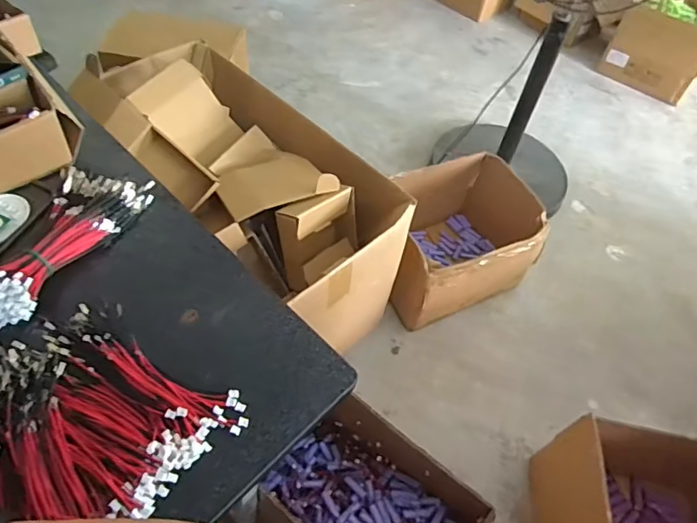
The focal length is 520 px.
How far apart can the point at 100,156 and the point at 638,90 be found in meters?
2.360

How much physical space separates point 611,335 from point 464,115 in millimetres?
969

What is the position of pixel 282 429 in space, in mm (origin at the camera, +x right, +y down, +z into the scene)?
(-52, 130, 410)

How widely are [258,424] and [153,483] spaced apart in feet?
0.275

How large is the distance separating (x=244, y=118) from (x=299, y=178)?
0.248 meters

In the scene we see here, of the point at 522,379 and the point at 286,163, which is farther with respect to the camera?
the point at 522,379

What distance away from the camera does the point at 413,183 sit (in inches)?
50.91

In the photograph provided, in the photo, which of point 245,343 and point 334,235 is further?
point 334,235

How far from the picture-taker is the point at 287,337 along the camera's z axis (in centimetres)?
45.6

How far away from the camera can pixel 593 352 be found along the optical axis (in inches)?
53.93

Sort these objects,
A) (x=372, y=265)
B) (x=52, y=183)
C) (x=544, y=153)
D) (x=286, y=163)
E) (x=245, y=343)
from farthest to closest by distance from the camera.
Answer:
(x=544, y=153)
(x=286, y=163)
(x=372, y=265)
(x=52, y=183)
(x=245, y=343)

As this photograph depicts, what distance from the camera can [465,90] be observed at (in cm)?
200.0

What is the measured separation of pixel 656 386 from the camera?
1348 millimetres

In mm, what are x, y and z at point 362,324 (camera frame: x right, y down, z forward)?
(31, 140, 1179)

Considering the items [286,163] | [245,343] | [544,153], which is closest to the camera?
[245,343]

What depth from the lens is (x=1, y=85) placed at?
1.569ft

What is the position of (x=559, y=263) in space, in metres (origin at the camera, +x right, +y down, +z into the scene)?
(0.609, 0.004, 1.526)

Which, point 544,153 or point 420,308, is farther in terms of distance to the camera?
point 544,153

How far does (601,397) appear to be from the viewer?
1311mm

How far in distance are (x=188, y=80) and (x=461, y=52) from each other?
1.630 meters

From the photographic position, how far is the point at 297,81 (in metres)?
2.001

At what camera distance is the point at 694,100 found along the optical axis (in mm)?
2185

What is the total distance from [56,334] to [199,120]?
2.547 ft
